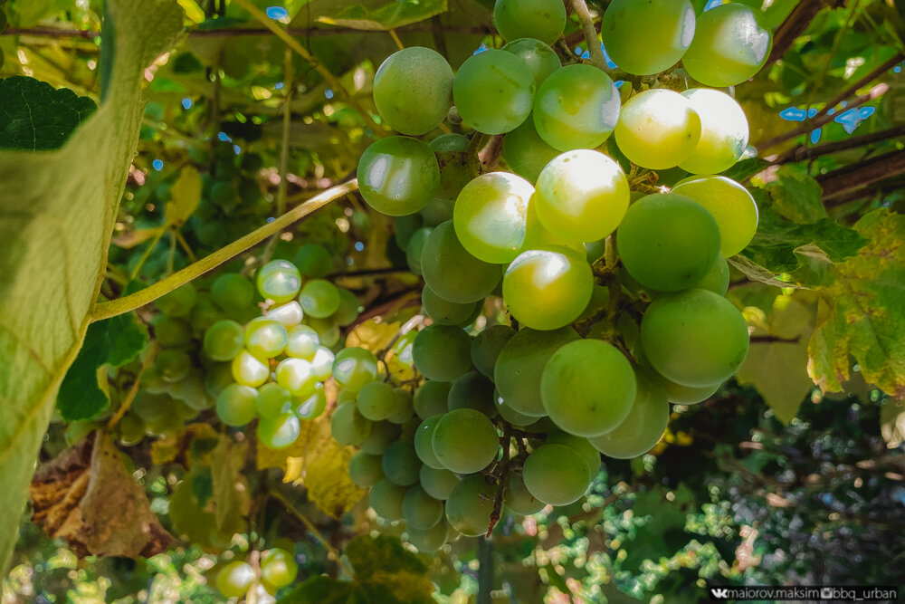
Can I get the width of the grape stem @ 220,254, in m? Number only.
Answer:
0.003
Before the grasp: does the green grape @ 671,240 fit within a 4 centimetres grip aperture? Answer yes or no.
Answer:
yes
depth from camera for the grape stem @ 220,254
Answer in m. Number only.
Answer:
0.153
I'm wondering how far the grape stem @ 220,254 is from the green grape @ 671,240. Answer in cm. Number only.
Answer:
9.1
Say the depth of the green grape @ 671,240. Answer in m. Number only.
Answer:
0.127
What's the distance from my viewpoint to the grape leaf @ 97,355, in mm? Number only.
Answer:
211
